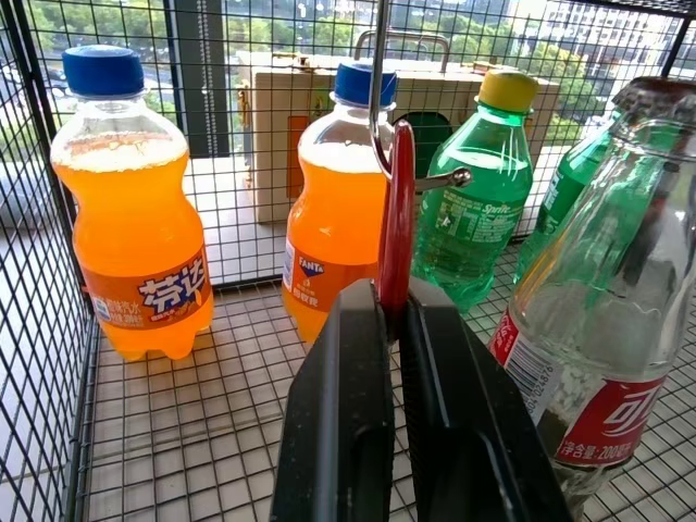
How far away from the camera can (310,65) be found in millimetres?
374

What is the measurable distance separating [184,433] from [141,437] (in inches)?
0.80

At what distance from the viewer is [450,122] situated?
41.4cm

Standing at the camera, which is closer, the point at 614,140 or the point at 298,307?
the point at 614,140

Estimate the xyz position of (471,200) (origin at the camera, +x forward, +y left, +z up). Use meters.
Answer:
(0.251, -0.072, 0.036)

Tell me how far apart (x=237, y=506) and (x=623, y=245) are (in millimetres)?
186

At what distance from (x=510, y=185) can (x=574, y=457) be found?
6.03 inches

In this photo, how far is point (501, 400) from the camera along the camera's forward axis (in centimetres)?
6.2

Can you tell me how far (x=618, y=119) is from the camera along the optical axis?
120 millimetres

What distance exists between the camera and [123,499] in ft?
0.61

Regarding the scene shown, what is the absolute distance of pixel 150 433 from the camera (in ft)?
0.70

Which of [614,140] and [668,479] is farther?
[668,479]

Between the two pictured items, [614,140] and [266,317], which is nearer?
[614,140]

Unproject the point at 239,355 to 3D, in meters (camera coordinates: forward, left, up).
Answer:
(0.263, 0.067, -0.057)

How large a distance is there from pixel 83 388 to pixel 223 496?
4.01 inches

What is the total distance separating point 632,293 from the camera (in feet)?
0.40

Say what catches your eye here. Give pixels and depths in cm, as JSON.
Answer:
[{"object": "red bottle opener", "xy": [398, 218], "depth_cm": 7.3}]

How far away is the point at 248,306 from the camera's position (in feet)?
1.00
